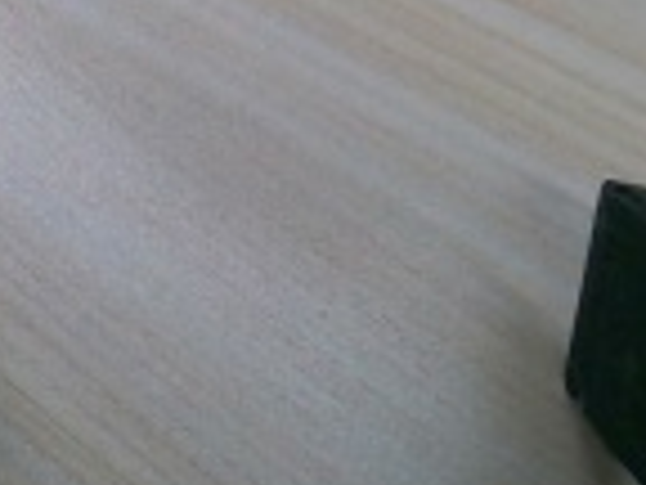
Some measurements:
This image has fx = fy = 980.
Question: More than 6 inches between the camera and point 271,348?
Answer: nope

Question: what is distance of point 181,334 to the camera
Round it. Say it as you would aloud.
Answer: four inches

Question: How far does point 204,325 lie from the point of view of this shot? Round it. Say it as you would aloud.
Answer: four inches

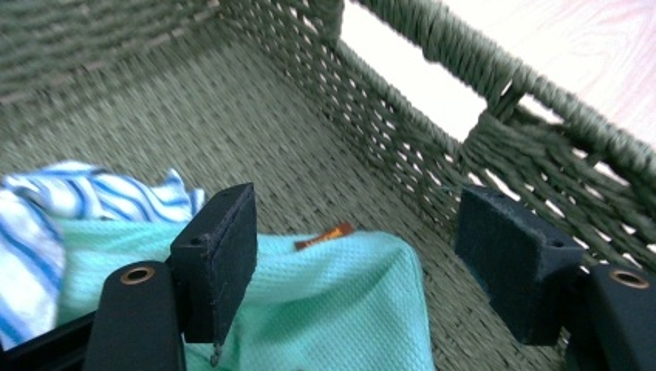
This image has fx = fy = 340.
Question: More than 5 inches between the camera and point 573,282?
Answer: nope

Question: what is distance of point 635,78 to the camera
Round it. Say it as you would aloud.
Answer: eleven inches

Question: How far does point 302,149 lie from the point of view of this shot? Round it. Say it as you would aloud.
Answer: nine inches

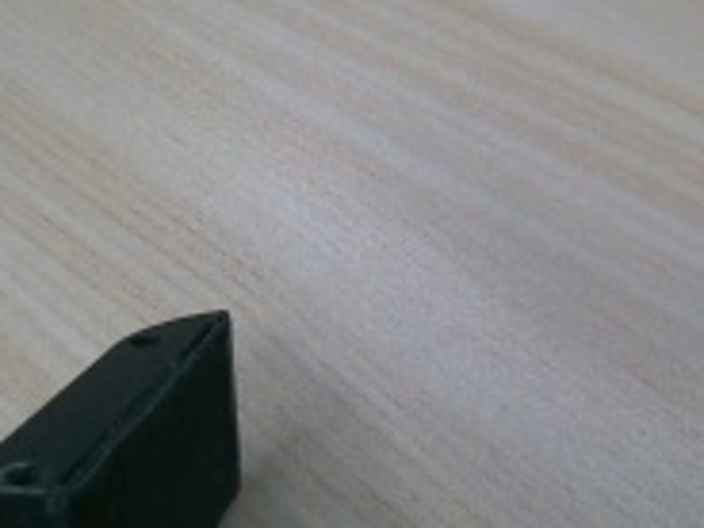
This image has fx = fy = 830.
Question: More than 8 inches between the camera and point 698,262?
Answer: nope

Question: what is distance of point 323,154 to the camera
Round it. Say it as you would aloud.
Answer: five inches

Question: How far does point 403,396 lie from the point of view of this shot? Round it. Say it as you would aloud.
Answer: four inches

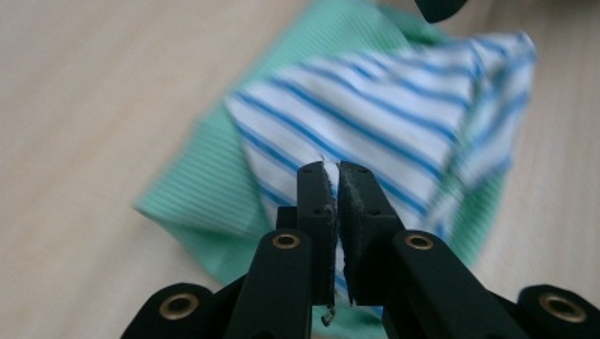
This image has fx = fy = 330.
Question: More than 3.4 inches between the camera and point 39,45?
Answer: yep

Question: what is distance of point 260,192 to the camera
Round it. Say it as you would aloud.
Answer: five inches

Question: How far does point 211,303 lie from the point of view of this shot? Round it. Say it as you would aloud.
Answer: two inches

